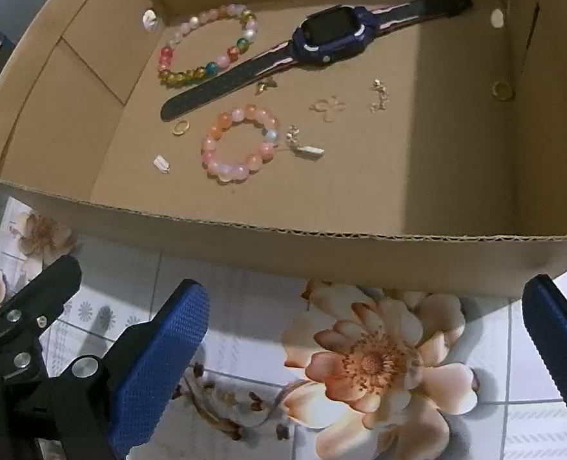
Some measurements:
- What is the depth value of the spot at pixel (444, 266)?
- 0.107 m
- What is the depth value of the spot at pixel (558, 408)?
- 0.137 m
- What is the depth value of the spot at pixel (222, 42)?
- 0.281 m
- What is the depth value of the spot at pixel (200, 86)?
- 0.269 m
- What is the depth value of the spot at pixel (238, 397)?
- 0.196 m
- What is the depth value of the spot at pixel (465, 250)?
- 0.084 m
